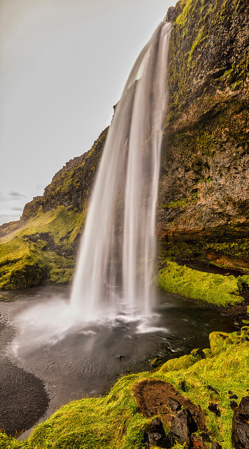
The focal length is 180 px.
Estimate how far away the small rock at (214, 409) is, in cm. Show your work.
Endpoints: (208, 405), (220, 414)
True span ≈ 33.6 cm
Span in the image = √((220 − 208)² + (414 − 405)²) = 15 px
Distance from the camera = focal length × true span / span in the image = 180 × 33.6 / 15 = 403.2 cm
